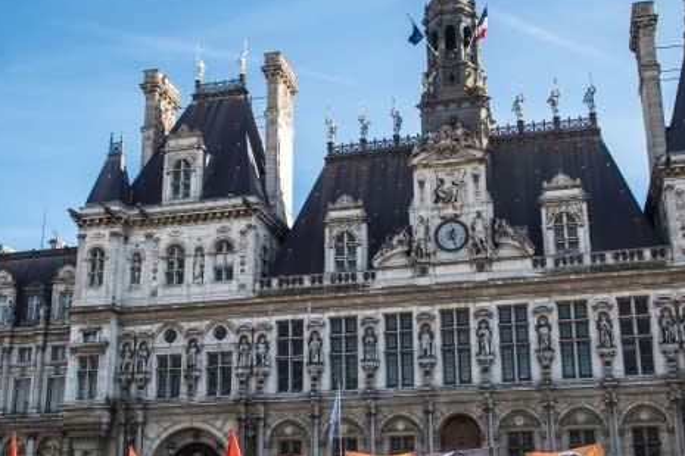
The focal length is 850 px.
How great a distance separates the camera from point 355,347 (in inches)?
1580

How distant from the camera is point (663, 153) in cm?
4089

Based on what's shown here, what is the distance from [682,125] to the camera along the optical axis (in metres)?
41.1

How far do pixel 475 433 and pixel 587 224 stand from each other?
11.1 metres

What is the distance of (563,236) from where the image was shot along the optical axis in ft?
131

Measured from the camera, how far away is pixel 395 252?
135 ft

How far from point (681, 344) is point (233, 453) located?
25.5 metres

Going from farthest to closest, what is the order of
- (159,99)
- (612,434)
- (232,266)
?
(159,99), (232,266), (612,434)

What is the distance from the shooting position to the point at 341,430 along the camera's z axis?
39.0m

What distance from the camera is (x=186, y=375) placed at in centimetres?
4201

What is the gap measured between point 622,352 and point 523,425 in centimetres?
543

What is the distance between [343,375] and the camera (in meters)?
39.9

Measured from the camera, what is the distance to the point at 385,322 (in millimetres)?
40118

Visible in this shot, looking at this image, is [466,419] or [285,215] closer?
[466,419]

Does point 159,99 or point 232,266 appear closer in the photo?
point 232,266

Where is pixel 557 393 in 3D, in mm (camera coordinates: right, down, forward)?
(9433, 7269, 36667)

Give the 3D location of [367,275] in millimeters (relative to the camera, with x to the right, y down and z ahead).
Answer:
(1222, 2341, 41260)

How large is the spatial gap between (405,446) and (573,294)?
10.3m

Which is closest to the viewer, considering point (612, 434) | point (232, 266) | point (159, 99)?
point (612, 434)

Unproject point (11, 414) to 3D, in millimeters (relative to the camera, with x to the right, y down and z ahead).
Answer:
(-19331, 10891, 49708)

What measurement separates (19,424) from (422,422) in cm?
2498

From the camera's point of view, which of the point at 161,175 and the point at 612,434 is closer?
the point at 612,434

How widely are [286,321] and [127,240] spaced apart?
10.4m
